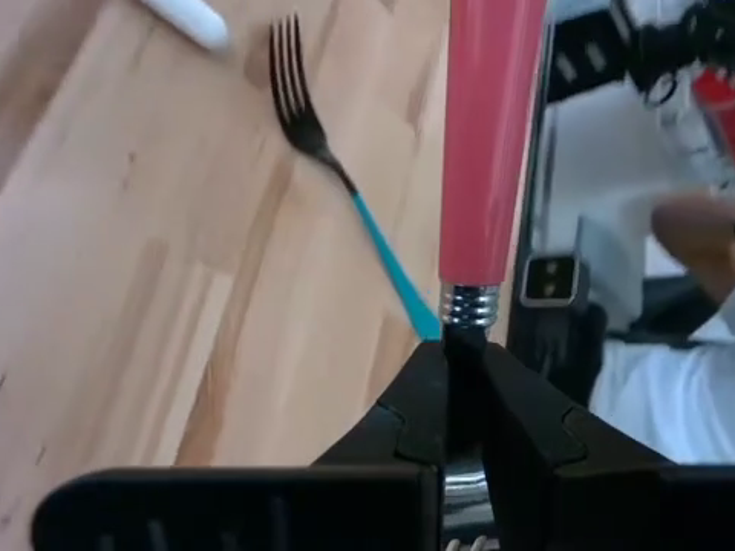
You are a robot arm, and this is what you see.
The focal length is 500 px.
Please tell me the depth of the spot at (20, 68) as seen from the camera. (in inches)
7.3 inches.
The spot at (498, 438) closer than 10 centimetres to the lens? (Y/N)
Y.
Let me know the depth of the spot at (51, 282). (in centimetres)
18.5 centimetres.
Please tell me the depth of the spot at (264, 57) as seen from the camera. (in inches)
10.1 inches.
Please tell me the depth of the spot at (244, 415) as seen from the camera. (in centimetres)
22.9 centimetres.
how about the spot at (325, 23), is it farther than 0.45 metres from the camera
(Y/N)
N.
